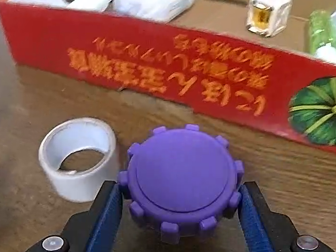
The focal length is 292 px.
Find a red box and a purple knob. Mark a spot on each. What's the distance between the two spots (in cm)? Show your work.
Red box: at (198, 74), depth ≈ 18.3 cm
Purple knob: at (184, 183), depth ≈ 11.3 cm
Offset across the image ≈ 5.3 cm
Depth offset = 18.3 − 11.3 = 7.0 cm
Straight-line distance = √(offset across the image² + depth offset²) = √(5.3² + 7.0²) = 8.8 cm
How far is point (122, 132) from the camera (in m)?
0.196
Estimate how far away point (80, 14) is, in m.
0.183
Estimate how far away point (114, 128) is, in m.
0.199
